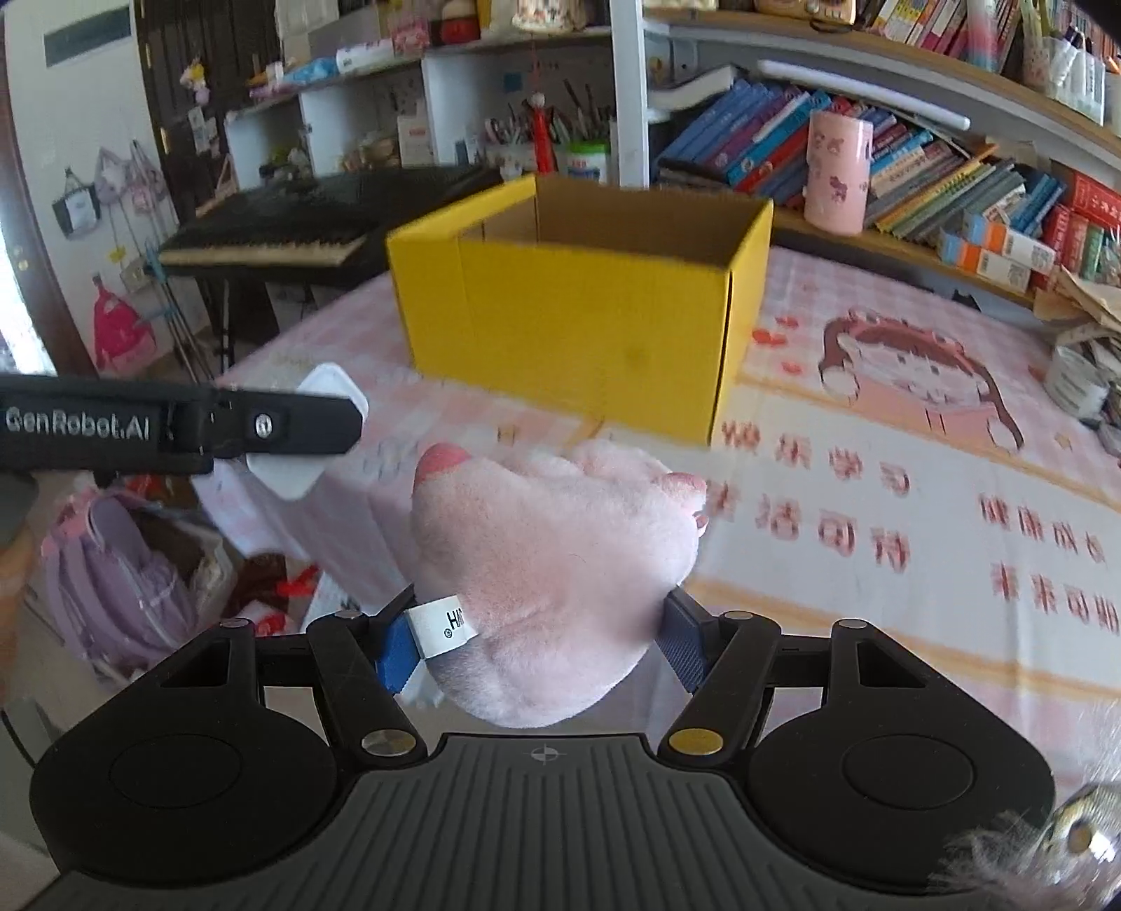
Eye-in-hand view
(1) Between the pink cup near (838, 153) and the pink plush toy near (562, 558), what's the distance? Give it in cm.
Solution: 66.6 centimetres
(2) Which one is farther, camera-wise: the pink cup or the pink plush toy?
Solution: the pink cup
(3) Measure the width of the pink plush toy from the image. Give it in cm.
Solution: 6.2 centimetres
